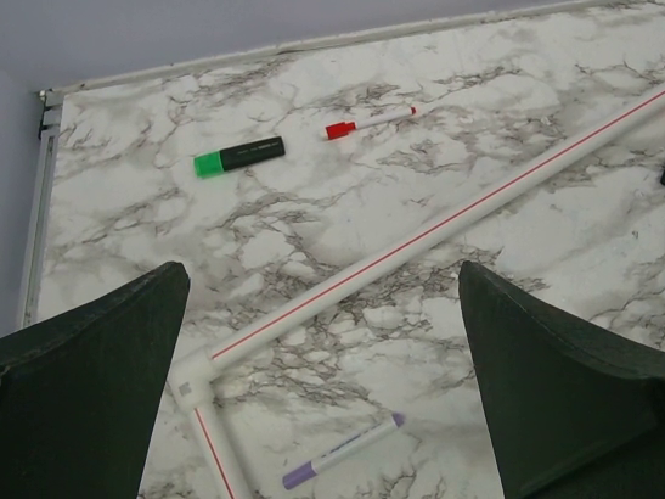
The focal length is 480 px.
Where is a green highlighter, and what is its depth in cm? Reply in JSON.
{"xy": [209, 164], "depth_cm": 54.4}
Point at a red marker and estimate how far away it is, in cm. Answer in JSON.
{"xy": [342, 128], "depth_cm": 54.5}
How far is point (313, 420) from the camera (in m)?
0.450
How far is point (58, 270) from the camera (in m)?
0.537
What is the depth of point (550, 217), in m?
0.488
